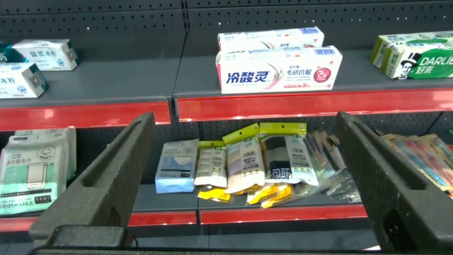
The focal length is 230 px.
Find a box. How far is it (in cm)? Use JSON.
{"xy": [288, 69], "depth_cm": 34.8}
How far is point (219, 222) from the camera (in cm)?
71.0
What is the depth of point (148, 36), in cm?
58.6
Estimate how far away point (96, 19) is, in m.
0.581
